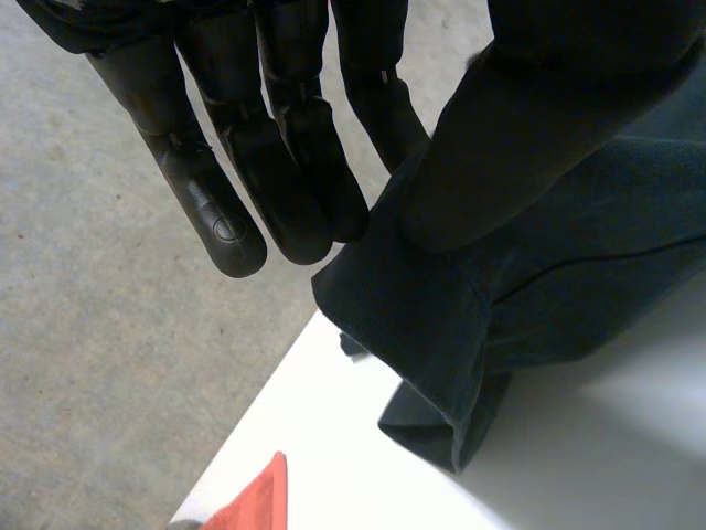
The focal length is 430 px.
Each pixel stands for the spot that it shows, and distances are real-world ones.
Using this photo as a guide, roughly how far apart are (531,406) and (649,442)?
0.06 meters

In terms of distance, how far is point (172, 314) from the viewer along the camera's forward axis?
605 mm

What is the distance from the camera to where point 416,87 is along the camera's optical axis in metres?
0.72

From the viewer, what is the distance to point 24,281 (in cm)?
54.2

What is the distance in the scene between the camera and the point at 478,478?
24.0 cm

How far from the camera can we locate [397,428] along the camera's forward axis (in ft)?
1.03

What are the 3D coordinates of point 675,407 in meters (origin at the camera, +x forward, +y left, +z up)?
(0.186, -0.139, -0.060)

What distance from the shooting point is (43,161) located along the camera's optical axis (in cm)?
54.2

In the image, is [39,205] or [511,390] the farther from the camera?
[39,205]

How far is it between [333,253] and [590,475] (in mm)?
522

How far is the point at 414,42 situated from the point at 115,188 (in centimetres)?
51.5

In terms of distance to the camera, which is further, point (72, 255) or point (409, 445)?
point (72, 255)

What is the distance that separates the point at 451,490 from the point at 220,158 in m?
0.53

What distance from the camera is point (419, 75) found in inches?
28.28

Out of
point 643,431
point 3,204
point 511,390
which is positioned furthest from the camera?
point 3,204

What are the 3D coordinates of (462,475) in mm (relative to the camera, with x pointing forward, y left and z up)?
(249, -63, -120)

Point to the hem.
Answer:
[441, 331]

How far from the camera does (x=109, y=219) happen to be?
0.57 meters
